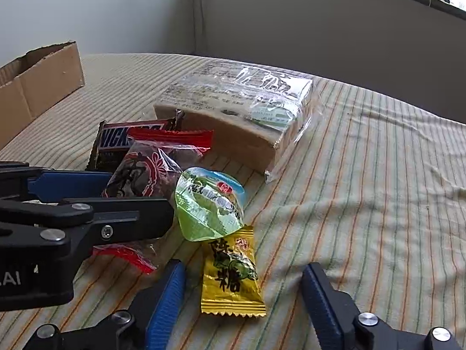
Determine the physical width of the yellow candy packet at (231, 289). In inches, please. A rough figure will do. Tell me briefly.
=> Something like 1 inch.
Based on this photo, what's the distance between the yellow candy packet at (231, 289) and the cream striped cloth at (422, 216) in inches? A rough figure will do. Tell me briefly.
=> Roughly 5 inches.
